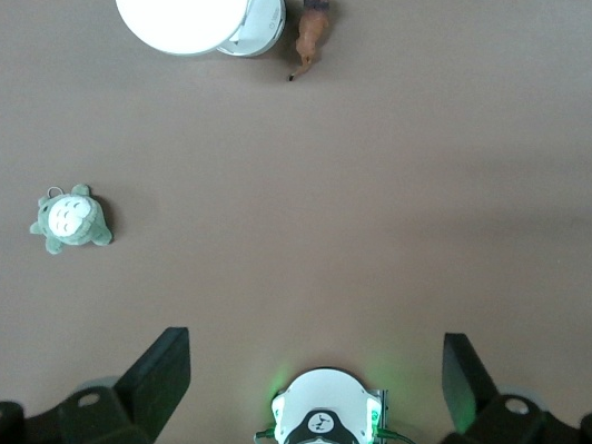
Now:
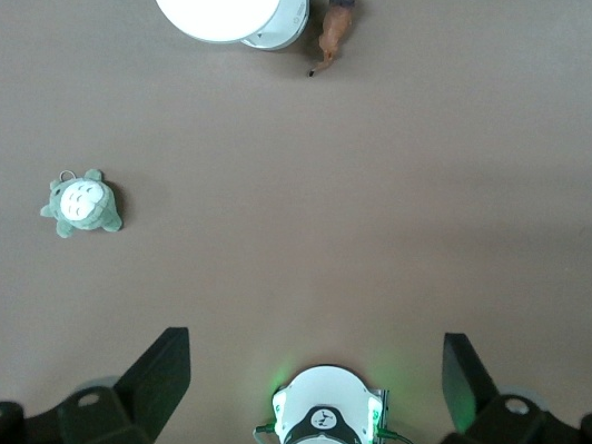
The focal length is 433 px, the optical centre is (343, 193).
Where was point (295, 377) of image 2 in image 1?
[293, 381]
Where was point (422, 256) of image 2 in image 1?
[413, 255]
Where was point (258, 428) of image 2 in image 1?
[258, 434]
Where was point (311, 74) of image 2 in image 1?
[290, 78]
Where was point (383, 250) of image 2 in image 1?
[373, 251]
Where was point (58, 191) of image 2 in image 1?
[46, 208]
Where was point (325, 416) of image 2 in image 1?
[322, 420]
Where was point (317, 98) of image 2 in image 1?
[299, 102]
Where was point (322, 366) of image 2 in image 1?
[319, 369]
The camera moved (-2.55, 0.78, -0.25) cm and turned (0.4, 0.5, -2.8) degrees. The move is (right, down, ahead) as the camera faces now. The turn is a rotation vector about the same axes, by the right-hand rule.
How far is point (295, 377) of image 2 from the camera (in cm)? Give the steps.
In image 1: (293, 381)
Lens distortion: small
With the camera's turn undone = (293, 381) rotated by (-0.4, -0.5, 2.8) degrees = (280, 382)
Disparity in x = 280 - 295 = -15 px
Pixels from centre = 280 - 343 = -63 px
Depth = (focal length * move right - pixels from centre * move ahead) / disparity = (433 * (-2.55) - (-63) * (-0.25)) / (-15) = (-1104.15 - 15.75) / (-15) = -1119.9 / (-15) = 74.7 cm
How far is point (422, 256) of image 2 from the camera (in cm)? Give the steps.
In image 1: (413, 255)
Lens distortion: small
With the camera's turn undone = (413, 255) rotated by (-0.4, -0.5, 2.8) degrees = (406, 261)
Disparity in x = 406 - 422 = -16 px
Pixels from centre = 406 - 343 = 63 px
Depth = (focal length * move right - pixels from centre * move ahead) / disparity = (433 * (-2.55) - 63 * (-0.25)) / (-16) = (-1104.15 - (-15.75)) / (-16) = -1088.4 / (-16) = 68.0 cm
